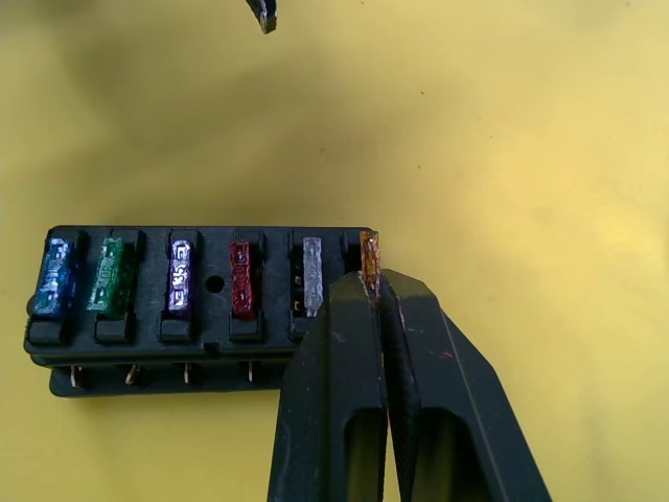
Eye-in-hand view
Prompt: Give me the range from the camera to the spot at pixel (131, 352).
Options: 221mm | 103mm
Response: 103mm

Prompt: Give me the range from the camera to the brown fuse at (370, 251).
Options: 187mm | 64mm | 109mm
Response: 109mm

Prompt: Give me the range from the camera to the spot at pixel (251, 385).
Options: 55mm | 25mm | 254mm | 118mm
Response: 118mm

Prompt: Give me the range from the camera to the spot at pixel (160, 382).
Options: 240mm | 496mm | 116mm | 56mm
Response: 116mm

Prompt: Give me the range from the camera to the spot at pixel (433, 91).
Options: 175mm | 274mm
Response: 175mm

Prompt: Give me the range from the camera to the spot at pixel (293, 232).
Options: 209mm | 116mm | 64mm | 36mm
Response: 116mm

